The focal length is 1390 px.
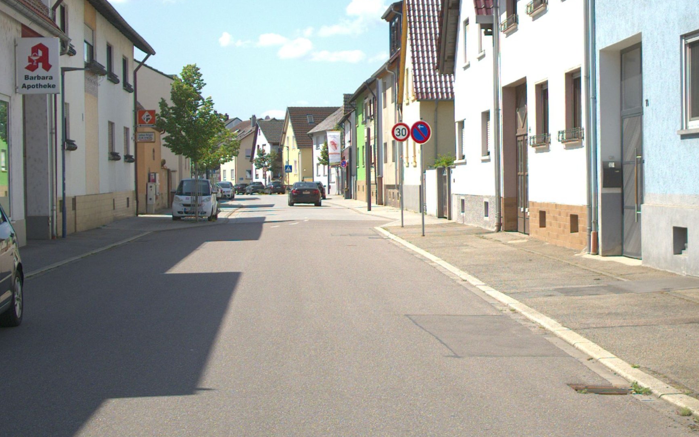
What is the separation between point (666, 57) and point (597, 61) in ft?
13.9

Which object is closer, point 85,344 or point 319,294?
point 85,344

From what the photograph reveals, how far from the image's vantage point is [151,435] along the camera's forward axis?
8319 millimetres

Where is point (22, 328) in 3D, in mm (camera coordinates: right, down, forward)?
(-3467, 1159, 14759)

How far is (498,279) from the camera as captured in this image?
812 inches

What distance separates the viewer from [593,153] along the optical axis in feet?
83.8

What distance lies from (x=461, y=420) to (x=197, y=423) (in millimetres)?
1676

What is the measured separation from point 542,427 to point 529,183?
26516 mm

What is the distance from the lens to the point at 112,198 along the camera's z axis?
4511 cm

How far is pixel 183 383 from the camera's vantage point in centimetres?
1049

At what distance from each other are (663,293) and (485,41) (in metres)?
23.4

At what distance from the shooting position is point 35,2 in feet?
101

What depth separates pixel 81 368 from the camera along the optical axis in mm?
11399

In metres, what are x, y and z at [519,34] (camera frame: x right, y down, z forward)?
(4.13, -4.43, 33.54)

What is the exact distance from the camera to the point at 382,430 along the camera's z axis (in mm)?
8535

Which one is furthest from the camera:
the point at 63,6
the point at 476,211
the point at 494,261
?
the point at 476,211

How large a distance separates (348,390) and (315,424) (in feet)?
4.40

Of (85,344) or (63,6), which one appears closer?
(85,344)

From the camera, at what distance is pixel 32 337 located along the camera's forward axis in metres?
13.8

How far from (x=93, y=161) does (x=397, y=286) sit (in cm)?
2343

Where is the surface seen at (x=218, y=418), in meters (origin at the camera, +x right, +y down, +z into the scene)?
(-0.85, 1.28, 8.98)

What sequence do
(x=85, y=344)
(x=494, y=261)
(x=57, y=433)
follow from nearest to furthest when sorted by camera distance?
(x=57, y=433) < (x=85, y=344) < (x=494, y=261)

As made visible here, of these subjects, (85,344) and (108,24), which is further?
(108,24)
